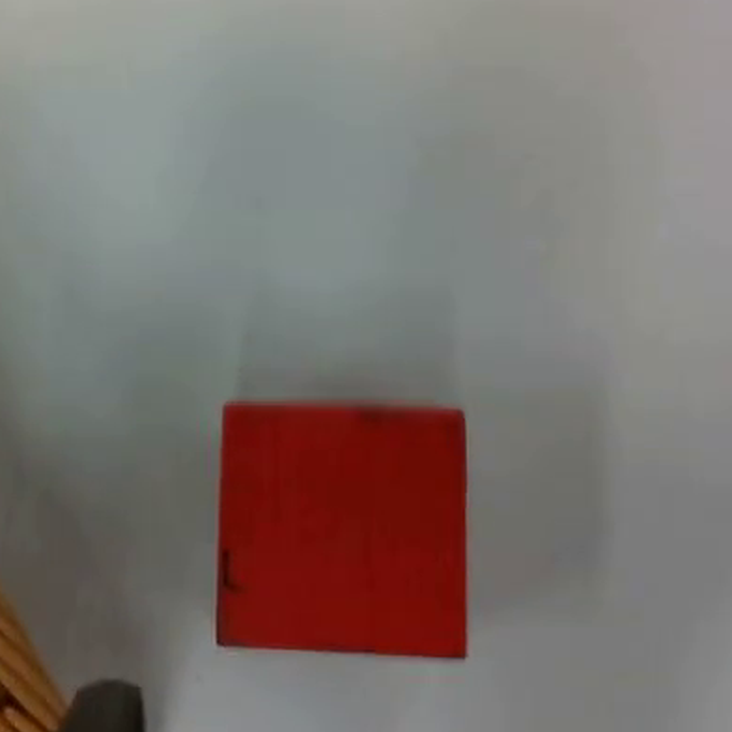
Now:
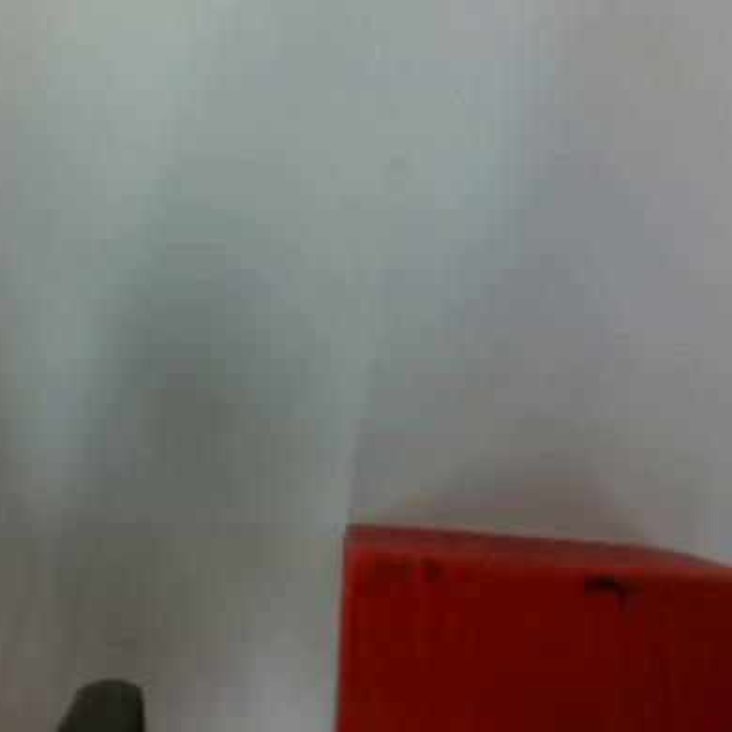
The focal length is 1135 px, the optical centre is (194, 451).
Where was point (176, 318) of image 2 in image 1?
[119, 302]
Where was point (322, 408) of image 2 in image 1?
[215, 357]
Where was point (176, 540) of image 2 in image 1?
[121, 447]
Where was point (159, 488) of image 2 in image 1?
[109, 413]
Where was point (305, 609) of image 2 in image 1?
[207, 488]
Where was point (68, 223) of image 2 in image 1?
[46, 242]
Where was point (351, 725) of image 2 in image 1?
[227, 504]
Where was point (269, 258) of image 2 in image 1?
[179, 262]
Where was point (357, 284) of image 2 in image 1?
[236, 278]
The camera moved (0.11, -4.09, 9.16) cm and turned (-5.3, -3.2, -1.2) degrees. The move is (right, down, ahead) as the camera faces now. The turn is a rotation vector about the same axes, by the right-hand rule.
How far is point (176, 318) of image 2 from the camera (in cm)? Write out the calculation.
Match in image 1: (119, 302)
Lens distortion: small
Corrected for the turn = (119, 302) rotated by (5.3, 3.2, 1.2) degrees = (186, 193)
Disparity in y = 193 - 318 = -125 px
Pixels from centre = 193 - 451 = -258 px
Depth = (focal length * move down - pixels from centre * move ahead) / disparity = (1135 * (-4.09) - (-258) * 9.16) / (-125) = (-4642.15 - (-2363.28)) / (-125) = -2278.87 / (-125) = 18.2 cm
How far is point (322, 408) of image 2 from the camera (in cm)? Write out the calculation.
Match in image 1: (215, 357)
Lens distortion: small
Corrected for the turn = (215, 357) rotated by (5.3, 3.2, 1.2) degrees = (282, 251)
Disparity in y = 251 - 408 = -157 px
Pixels from centre = 251 - 451 = -200 px
Depth = (focal length * move down - pixels from centre * move ahead) / disparity = (1135 * (-4.09) - (-200) * 9.16) / (-157) = (-4642.15 - (-1832)) / (-157) = -2810.15 / (-157) = 17.9 cm
